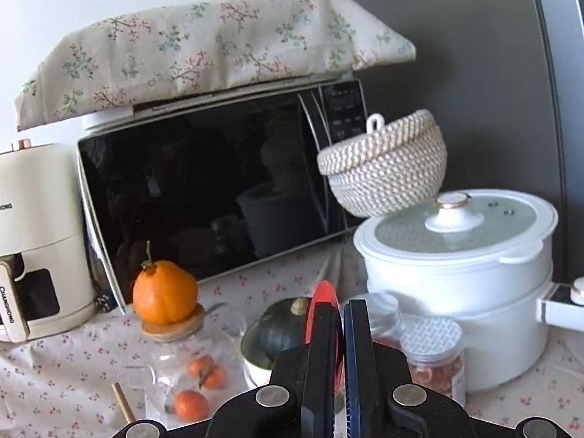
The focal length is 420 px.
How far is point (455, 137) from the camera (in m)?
0.757
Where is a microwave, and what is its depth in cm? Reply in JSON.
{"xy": [214, 183], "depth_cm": 57.3}
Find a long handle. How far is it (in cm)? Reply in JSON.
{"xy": [0, 271], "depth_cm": 41.5}
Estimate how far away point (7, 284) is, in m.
0.420
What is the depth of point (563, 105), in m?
0.544
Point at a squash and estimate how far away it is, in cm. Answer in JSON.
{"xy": [164, 292], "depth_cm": 42.5}
